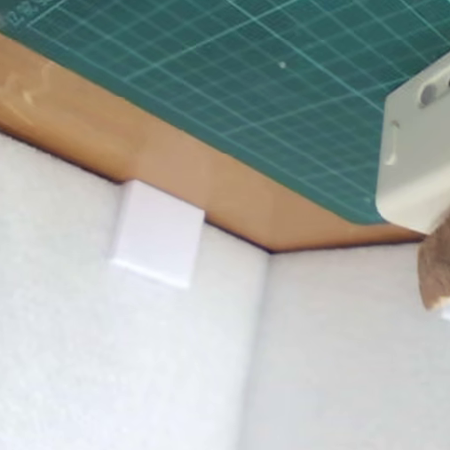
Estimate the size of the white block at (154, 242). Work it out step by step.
True span: about 6.6 cm
Endpoints: (147, 276), (165, 192)
Span in pixels = sqrt((165 - 147)^2 + (276 - 192)^2) = 86 px
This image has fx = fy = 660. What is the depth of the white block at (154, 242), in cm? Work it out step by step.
Depth = focal length * true span / span in pixels = 660 * 6.6 / 86 = 50.7 cm
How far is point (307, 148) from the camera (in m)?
0.39
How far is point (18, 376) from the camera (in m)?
0.44
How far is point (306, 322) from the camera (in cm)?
54.2
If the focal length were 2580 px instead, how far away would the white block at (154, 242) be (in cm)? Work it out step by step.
Depth = focal length * true span / span in pixels = 2580 * 6.6 / 86 = 198.0 cm
